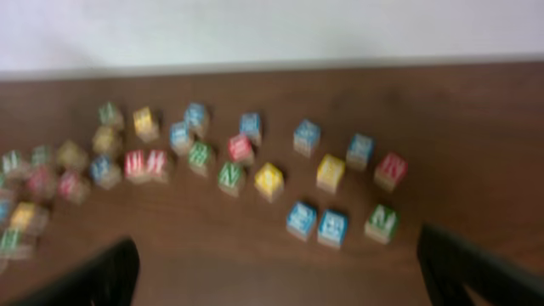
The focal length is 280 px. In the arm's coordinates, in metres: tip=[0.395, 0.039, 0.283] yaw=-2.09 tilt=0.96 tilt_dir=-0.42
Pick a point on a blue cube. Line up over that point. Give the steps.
Blue cube: pixel (303, 215)
Where the gripper would land: (304, 294)
Offset right in the image ≈ 0.005 m
Offset up in the image ≈ 0.089 m
Image right, in the arm's axes = (cos(yaw), sin(yaw)) = (cos(-2.09), sin(-2.09)) = (-0.496, -0.868)
Image up, in the arm's axes = (-sin(yaw), cos(yaw)) = (0.868, -0.496)
Move = offset right × image right + offset up × image up = 0.005 × (-0.496, -0.868) + 0.089 × (0.868, -0.496) = (0.075, -0.048) m
Target = tip + move = (0.395, 0.039) + (0.075, -0.048) = (0.470, -0.009) m
Length of the move = √(0.075² + (-0.048)²) = 0.089 m
Lined up before moving (within 0.02 m)? 0.089 ≥ 0.02, so no
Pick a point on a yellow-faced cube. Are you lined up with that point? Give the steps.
Yellow-faced cube: pixel (331, 168)
Where the gripper would land: (304, 294)
Offset right in the image ≈ 0.049 m
Offset up in the image ≈ 0.152 m
Image right, in the arm's axes = (cos(yaw), sin(yaw)) = (cos(-2.09), sin(-2.09)) = (-0.496, -0.868)
Image up, in the arm's axes = (-sin(yaw), cos(yaw)) = (0.868, -0.496)
Move = offset right × image right + offset up × image up = 0.049 × (-0.496, -0.868) + 0.152 × (0.868, -0.496) = (0.108, -0.118) m
Target = tip + move = (0.395, 0.039) + (0.108, -0.118) = (0.503, -0.079) m
Length of the move = √(0.108² + (-0.118)²) = 0.160 m
Lined up (within 0.02 m)? 0.160 ≥ 0.02, so no
